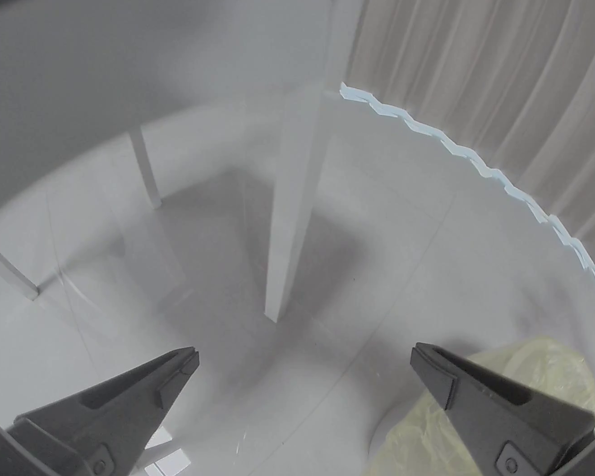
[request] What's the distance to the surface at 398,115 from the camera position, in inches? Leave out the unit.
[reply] 44.6
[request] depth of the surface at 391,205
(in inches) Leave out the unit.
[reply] 24.3
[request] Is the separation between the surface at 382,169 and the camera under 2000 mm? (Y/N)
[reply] Y
